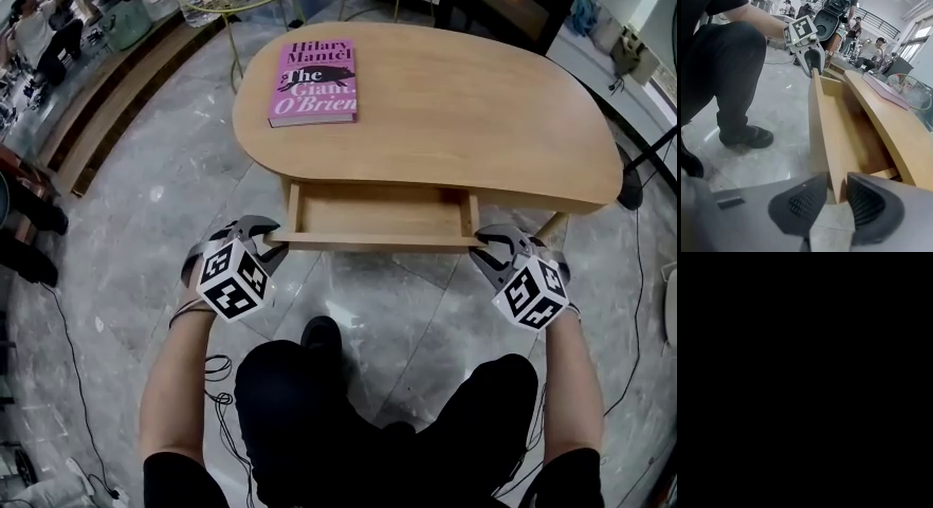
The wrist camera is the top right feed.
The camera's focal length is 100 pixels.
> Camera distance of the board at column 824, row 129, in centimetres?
14.3 centimetres, roughly.
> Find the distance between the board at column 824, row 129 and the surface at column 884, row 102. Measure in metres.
That's roughly 0.230 metres.
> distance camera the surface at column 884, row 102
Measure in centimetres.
It's roughly 22.2 centimetres from the lens.
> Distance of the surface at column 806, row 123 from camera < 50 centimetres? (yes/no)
no
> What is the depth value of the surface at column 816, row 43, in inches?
10.7 inches, roughly.
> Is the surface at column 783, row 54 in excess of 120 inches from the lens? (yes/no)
no
